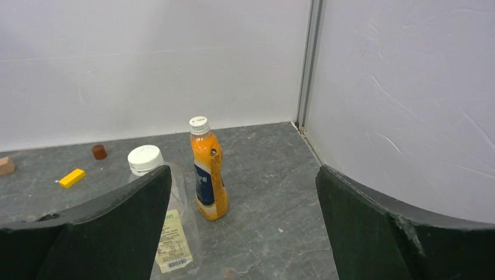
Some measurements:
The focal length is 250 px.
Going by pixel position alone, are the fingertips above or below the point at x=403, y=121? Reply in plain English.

In the picture, the fingertips are below the point at x=403, y=121.

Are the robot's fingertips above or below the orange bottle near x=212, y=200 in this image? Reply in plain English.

In the image, the robot's fingertips are above the orange bottle near x=212, y=200.

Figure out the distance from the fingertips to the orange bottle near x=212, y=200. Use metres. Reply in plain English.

The orange bottle near x=212, y=200 sits 0.331 metres from the gripper's fingertips.

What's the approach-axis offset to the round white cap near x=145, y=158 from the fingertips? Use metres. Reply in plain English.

Along the tool axis, the round white cap near x=145, y=158 sits beyond the tool tip by 0.091 metres.

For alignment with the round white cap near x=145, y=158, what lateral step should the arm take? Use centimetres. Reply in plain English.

Taken left-right from the claw, the round white cap near x=145, y=158 is located 11.9 centimetres left.

